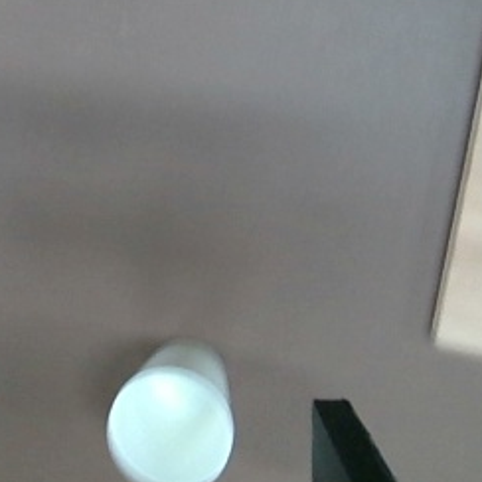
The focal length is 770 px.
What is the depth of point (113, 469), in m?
0.560
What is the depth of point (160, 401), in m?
0.476
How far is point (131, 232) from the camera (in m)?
0.544
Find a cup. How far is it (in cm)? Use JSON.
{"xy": [168, 423], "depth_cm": 47.4}
